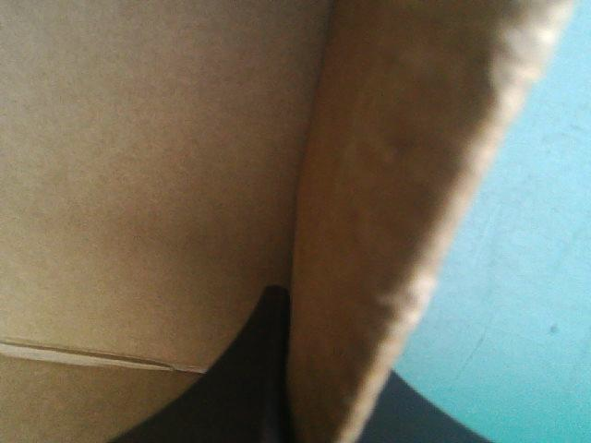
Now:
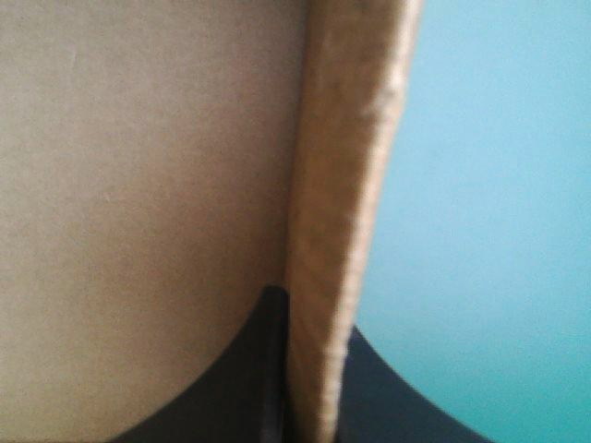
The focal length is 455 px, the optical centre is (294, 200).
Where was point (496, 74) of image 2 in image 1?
out of view
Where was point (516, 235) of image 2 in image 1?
out of view
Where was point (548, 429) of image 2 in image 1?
out of view
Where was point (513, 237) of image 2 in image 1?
out of view
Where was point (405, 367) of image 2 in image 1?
out of view
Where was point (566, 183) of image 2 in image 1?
out of view
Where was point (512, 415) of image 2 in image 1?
out of view
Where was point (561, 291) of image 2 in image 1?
out of view
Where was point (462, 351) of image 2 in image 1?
out of view
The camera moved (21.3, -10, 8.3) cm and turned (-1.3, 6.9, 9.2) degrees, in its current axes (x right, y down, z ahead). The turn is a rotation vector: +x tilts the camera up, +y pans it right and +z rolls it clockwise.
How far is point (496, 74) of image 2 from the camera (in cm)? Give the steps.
Match in image 1: out of view, so can't triangulate
Depth ≈ 14.6 cm
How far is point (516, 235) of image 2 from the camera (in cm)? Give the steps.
Match in image 1: out of view, so can't triangulate
Depth ≈ 15.9 cm
